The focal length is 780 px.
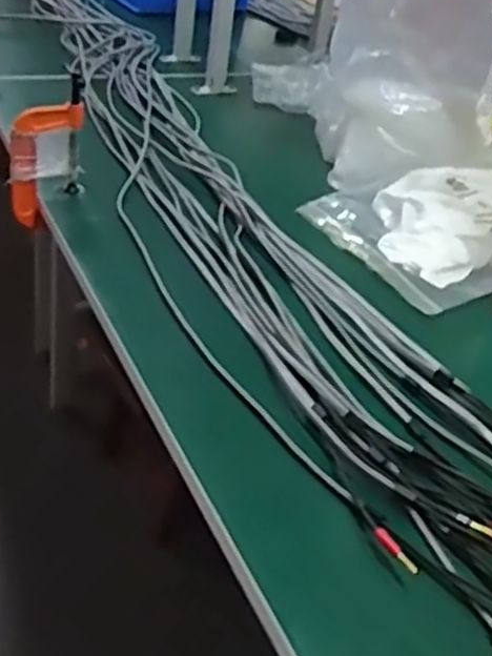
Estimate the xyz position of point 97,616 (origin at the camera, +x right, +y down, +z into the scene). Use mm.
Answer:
(-299, 577, 1575)

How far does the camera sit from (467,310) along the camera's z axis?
927 mm

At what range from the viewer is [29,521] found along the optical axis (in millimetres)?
1695

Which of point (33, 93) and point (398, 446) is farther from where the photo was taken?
point (33, 93)

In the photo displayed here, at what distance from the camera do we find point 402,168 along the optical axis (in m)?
1.17

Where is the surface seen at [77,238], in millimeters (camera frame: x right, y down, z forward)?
(-221, -118, 1007)

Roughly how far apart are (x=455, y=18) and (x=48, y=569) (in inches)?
51.61

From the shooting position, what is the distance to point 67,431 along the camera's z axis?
5.660ft

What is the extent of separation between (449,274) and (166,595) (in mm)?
921

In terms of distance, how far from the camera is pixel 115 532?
1.63 m

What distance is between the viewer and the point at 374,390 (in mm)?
777

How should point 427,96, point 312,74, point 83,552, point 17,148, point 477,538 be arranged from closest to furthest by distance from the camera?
point 477,538 → point 17,148 → point 427,96 → point 312,74 → point 83,552

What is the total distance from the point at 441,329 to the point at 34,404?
117.9cm

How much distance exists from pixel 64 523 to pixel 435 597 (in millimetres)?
1234

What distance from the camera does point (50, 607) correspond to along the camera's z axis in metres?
1.62

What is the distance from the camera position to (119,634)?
1562 millimetres

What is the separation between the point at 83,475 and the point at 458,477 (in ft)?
3.81

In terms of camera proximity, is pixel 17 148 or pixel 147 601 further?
pixel 147 601

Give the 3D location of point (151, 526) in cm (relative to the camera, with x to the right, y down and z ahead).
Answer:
(-19.2, 39.9, 158.9)

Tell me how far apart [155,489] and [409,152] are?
851 mm

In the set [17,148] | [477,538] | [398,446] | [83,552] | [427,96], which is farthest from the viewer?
[83,552]

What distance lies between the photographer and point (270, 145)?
4.973 feet

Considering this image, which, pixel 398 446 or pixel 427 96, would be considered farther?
pixel 427 96
